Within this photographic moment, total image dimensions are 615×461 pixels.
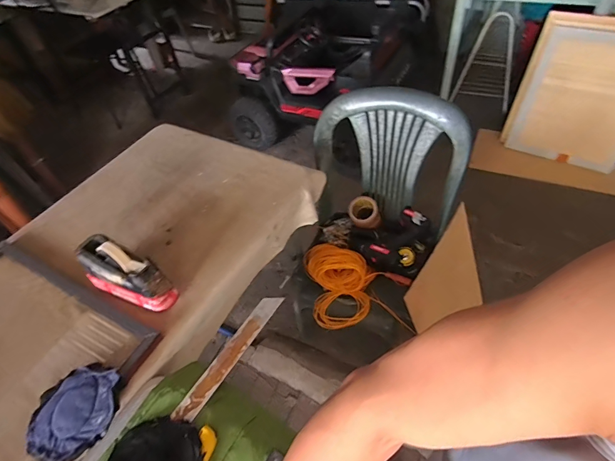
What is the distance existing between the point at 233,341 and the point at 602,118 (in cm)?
215.9

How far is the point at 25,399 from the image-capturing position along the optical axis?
26.11 inches

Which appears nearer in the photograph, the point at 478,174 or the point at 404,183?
the point at 404,183

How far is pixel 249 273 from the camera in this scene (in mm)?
882

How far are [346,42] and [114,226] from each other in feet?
5.888

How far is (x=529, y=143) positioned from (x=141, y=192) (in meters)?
2.067

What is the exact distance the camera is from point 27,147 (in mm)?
1886

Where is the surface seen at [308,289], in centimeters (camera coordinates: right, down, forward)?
(0.1, 19.5, 119.1)

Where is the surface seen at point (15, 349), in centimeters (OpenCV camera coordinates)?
(-61.0, 24.9, 74.4)

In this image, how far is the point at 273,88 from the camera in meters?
2.012

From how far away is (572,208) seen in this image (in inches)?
73.32

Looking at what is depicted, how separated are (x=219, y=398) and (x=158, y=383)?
12.1 cm

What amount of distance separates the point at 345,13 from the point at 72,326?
213.3cm

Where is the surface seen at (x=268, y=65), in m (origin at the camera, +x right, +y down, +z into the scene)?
(-0.211, -0.877, 1.931)

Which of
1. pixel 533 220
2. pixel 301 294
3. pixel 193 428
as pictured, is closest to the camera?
pixel 193 428

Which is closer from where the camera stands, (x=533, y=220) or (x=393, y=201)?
(x=393, y=201)

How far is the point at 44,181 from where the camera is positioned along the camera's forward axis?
2.007 m

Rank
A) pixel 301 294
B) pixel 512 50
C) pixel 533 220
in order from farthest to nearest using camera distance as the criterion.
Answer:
pixel 512 50, pixel 533 220, pixel 301 294

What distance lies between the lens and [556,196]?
188.2 cm

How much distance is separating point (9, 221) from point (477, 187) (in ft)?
8.089

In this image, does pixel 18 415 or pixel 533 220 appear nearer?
pixel 18 415

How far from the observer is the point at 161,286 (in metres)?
0.735

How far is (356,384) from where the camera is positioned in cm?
30.6
